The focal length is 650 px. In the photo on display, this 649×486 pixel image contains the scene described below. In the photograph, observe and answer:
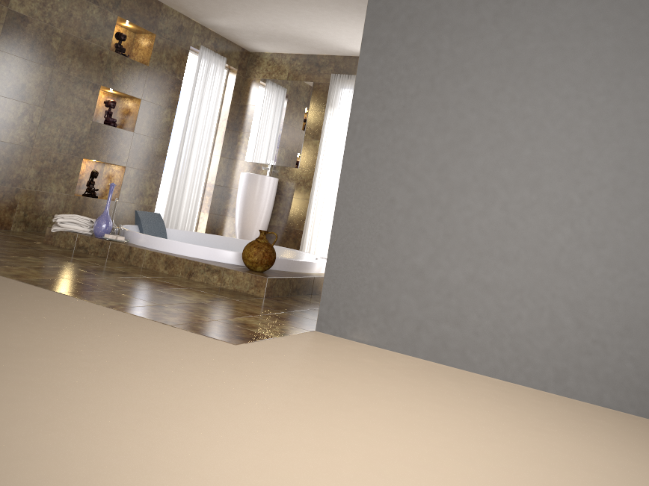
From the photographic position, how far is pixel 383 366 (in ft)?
9.40

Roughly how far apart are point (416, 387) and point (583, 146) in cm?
127

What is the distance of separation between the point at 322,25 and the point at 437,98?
3672mm

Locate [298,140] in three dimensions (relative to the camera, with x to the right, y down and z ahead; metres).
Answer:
(-0.31, -1.22, 7.81)

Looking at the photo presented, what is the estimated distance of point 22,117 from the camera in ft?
17.7

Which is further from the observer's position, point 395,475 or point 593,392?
point 593,392

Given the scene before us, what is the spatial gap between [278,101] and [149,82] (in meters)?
1.82

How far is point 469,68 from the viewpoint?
3094 mm

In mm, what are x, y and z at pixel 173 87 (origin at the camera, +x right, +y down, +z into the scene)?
(-1683, -1694, 7011)

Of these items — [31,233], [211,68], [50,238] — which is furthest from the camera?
[211,68]

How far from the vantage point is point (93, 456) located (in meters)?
1.47

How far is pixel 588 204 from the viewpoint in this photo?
2.87 meters

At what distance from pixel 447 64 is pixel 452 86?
0.12 m

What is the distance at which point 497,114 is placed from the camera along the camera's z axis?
3034 mm

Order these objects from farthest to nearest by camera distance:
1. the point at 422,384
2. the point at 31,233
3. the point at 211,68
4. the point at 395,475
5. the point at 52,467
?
the point at 211,68 → the point at 31,233 → the point at 422,384 → the point at 395,475 → the point at 52,467

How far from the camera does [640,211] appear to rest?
2781 millimetres

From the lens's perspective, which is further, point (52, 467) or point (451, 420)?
point (451, 420)

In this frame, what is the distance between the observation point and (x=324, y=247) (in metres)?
7.57

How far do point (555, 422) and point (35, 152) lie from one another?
4.77 m

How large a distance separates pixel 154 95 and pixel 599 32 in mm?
5034

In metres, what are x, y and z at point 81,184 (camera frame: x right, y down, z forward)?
(-2.44, -0.58, 6.54)

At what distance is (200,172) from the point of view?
7.70m

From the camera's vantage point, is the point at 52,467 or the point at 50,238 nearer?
the point at 52,467
